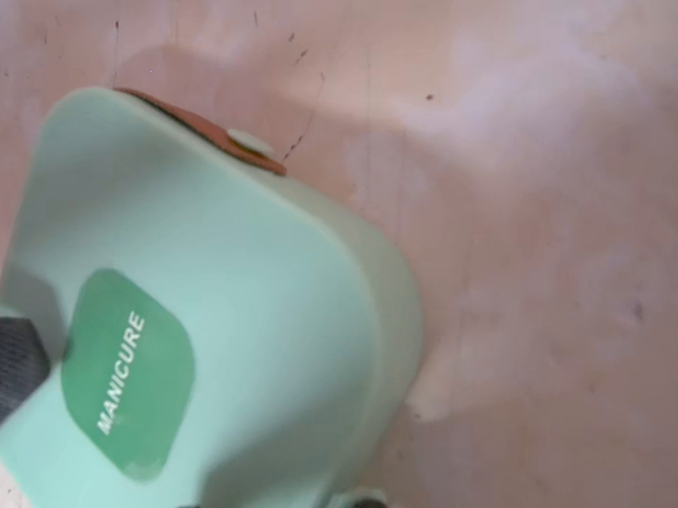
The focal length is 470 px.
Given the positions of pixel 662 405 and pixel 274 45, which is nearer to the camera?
pixel 662 405

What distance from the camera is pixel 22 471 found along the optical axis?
12.4 centimetres

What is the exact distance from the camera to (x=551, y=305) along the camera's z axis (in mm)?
97

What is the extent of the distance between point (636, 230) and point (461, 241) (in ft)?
0.095

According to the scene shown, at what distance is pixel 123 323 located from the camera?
109 millimetres

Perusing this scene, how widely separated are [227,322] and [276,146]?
46 millimetres

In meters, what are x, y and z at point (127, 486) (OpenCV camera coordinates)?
(-0.052, 0.054, 0.108)

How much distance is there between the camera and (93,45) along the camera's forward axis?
14.8 centimetres

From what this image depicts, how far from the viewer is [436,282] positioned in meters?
0.105

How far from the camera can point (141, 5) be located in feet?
0.456

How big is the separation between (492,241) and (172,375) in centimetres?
7.4

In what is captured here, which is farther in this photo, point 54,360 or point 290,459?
point 54,360

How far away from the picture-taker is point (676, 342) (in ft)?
0.293

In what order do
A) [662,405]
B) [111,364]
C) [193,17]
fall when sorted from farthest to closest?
[193,17] > [111,364] > [662,405]

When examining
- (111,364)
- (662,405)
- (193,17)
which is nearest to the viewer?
(662,405)

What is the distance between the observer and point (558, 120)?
0.097 m

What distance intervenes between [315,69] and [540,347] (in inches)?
2.97

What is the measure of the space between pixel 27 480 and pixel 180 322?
0.250 ft

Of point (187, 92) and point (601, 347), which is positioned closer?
point (601, 347)

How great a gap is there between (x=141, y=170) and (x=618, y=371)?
0.104 m

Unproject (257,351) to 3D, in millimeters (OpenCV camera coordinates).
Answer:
(-17, 19, 94)

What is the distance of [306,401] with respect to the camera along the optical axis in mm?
90

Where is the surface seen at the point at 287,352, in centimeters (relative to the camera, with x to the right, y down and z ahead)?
(-1.1, 1.8, 9.2)
